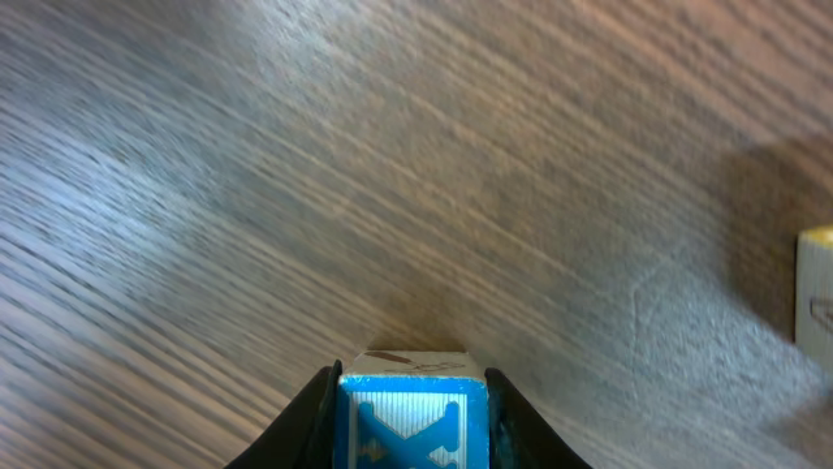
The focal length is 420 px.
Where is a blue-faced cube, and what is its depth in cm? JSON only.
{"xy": [411, 417], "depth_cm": 7.8}
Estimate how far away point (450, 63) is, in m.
0.090
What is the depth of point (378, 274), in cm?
10.6
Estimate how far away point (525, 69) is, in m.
0.089
